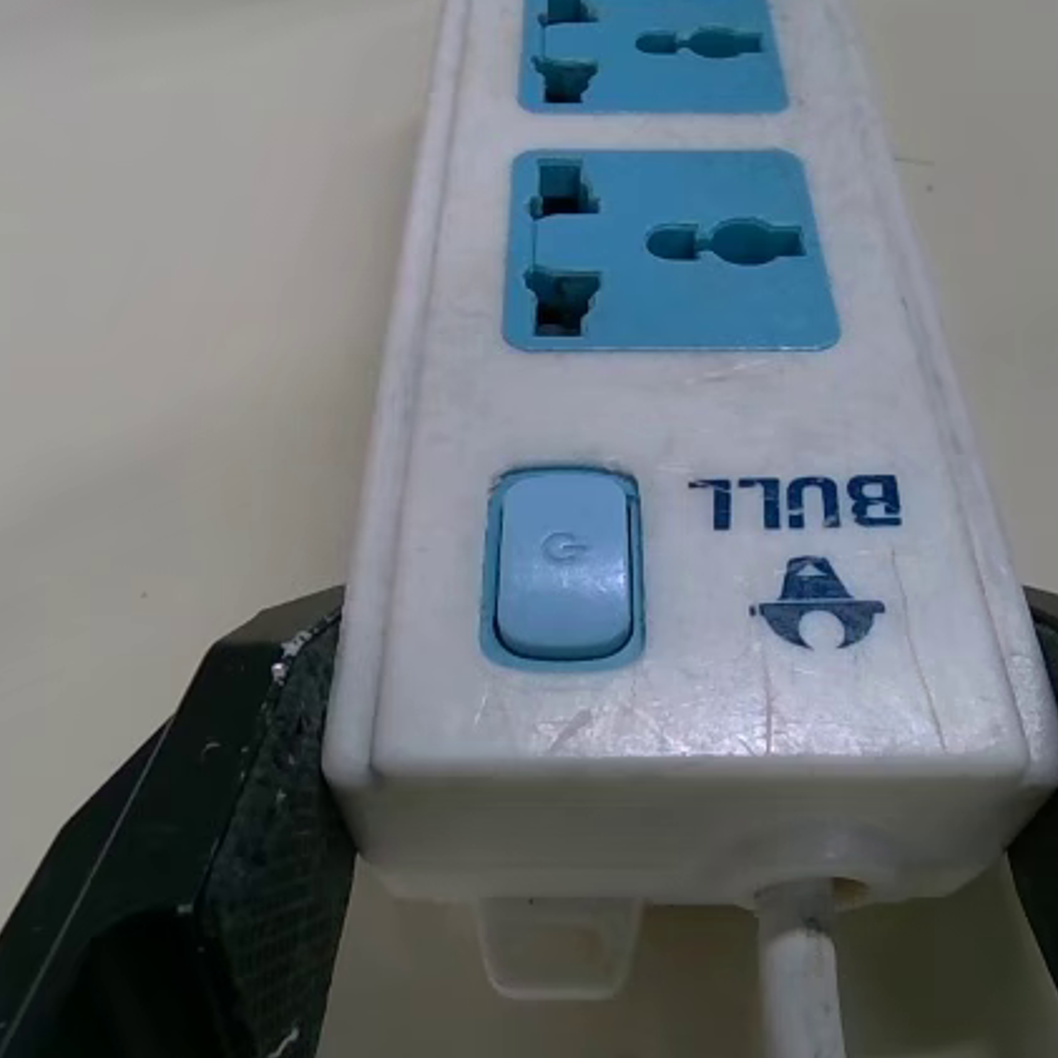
Q: Does the blue switch come in wider than 0.025 meters?
A: No.
Q: Which horizontal direction must the power strip itself travel to be centred in the picture?
A: left
Q: How should the blue switch near (564,523) be displaced, using the camera's left/right, up/down and forward/back directions, so that it sits where the power strip near (692,642) is? (Unit: metres) A rough figure will do.
A: 0.01 right, 0.01 down, 0.01 back
